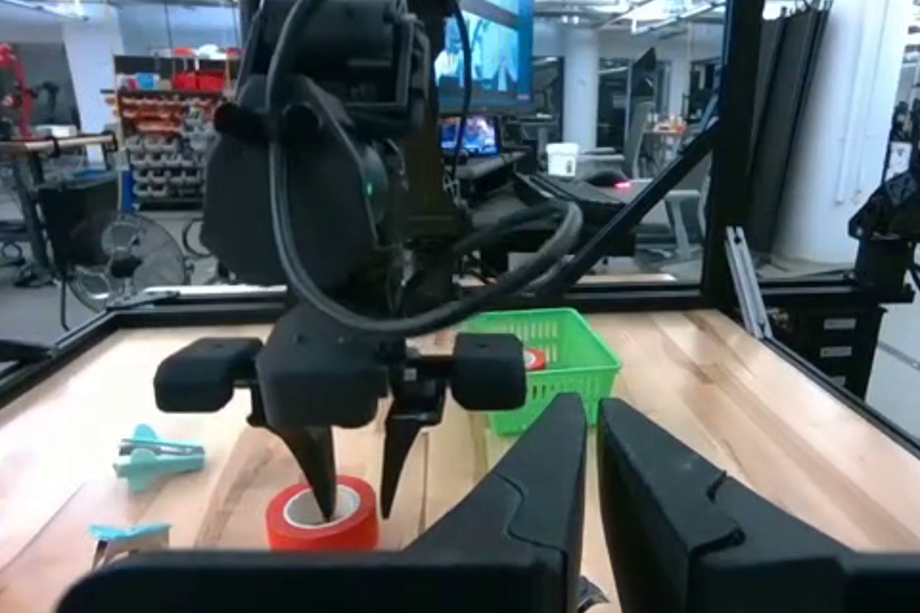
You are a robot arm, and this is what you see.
* **distance, fingertips to the teal staple remover at (156,458):** 431 mm
